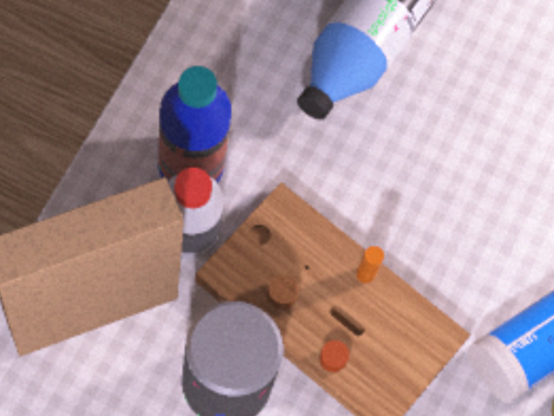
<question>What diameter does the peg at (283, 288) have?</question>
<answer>2.5 centimetres</answer>
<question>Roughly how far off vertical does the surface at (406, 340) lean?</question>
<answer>90°</answer>
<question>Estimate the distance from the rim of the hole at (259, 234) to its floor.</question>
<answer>0.5 centimetres</answer>
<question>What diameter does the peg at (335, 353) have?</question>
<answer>2.3 centimetres</answer>
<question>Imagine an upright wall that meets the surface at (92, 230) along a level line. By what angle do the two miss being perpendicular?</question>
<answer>0°</answer>
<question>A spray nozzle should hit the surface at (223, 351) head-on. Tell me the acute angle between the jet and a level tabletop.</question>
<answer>90°</answer>
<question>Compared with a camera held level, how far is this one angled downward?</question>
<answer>68°</answer>
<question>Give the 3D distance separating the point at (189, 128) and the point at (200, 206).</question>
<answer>6.3 centimetres</answer>
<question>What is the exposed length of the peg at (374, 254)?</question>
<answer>4.8 centimetres</answer>
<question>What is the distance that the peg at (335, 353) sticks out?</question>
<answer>1.5 centimetres</answer>
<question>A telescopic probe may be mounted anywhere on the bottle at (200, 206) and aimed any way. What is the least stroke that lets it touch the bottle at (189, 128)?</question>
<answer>0.8 centimetres</answer>
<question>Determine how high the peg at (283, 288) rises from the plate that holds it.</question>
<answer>1.7 centimetres</answer>
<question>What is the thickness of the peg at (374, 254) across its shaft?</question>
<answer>1.6 centimetres</answer>
